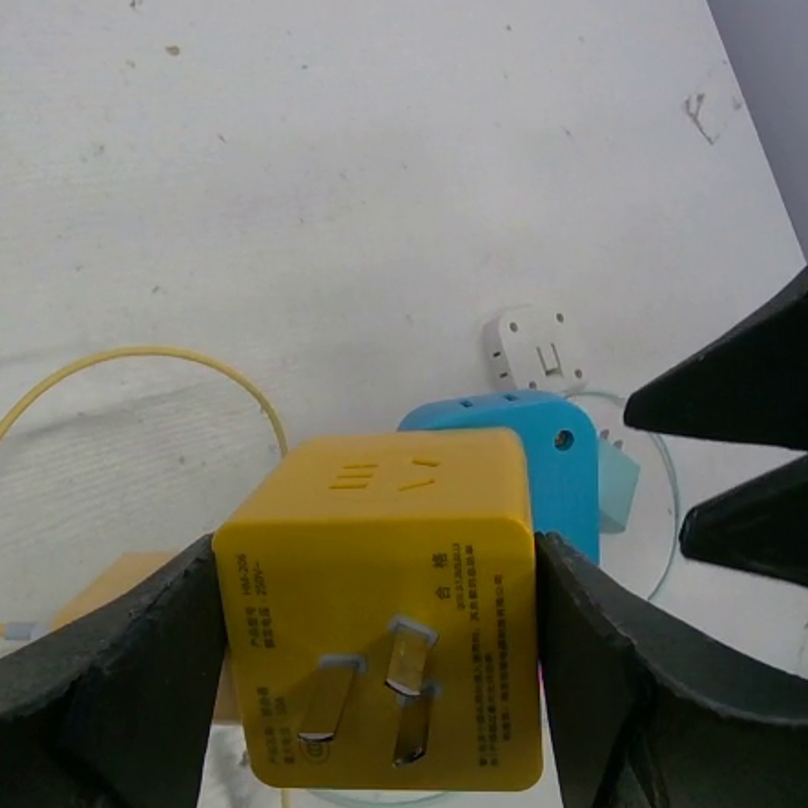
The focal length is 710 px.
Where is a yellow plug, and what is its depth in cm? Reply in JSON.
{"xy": [380, 557], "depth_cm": 12.6}
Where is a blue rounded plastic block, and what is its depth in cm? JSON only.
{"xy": [557, 433], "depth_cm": 19.4}
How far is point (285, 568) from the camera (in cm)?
12.8
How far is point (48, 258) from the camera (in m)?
0.292
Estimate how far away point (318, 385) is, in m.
0.349
